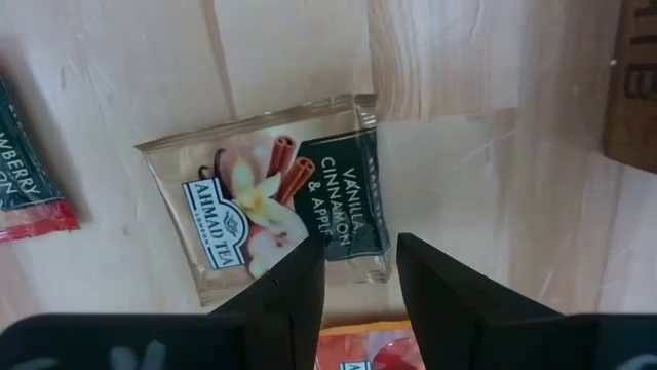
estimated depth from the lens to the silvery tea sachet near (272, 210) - 11.1 cm
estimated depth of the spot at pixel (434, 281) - 7.6 cm
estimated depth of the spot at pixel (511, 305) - 6.1 cm
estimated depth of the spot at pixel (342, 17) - 9.8 cm
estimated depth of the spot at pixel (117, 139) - 11.2 cm
